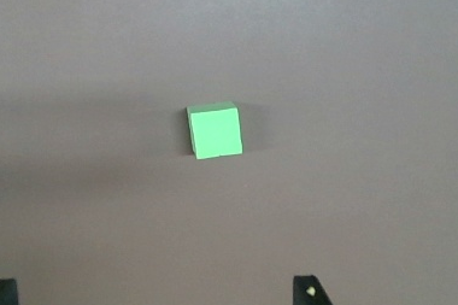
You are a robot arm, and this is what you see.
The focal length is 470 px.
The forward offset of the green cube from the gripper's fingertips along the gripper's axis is 16.5 in.
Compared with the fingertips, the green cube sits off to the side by 1.9 in to the right.
